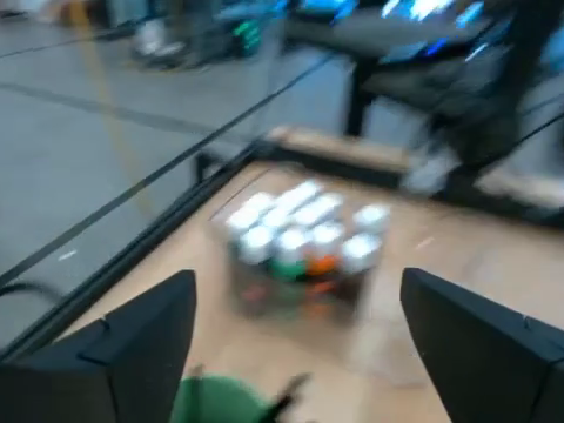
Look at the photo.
(1) Is the point at (370,222) or the point at (158,237) the nearer one?
1) the point at (158,237)
2) the point at (370,222)
Solution: 2)
(2) Is the point at (458,226) or the point at (394,82) the nearer one?
1) the point at (394,82)
2) the point at (458,226)
Solution: 2)
(3) Is the point at (148,358) or the point at (518,145) the nearer one?
1) the point at (518,145)
2) the point at (148,358)
Solution: 2)
(4) Looking at this photo, what's the depth of the point at (475,257)?
1) 323 mm
2) 199 mm
3) 524 mm
4) 852 mm
Solution: 3)
